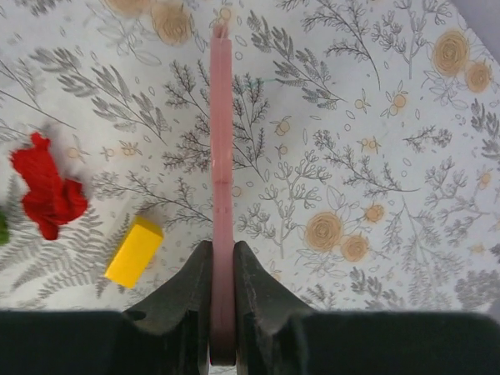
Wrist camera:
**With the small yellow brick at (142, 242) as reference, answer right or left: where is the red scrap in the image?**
Left.

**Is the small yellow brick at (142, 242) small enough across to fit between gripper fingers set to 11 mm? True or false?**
False.

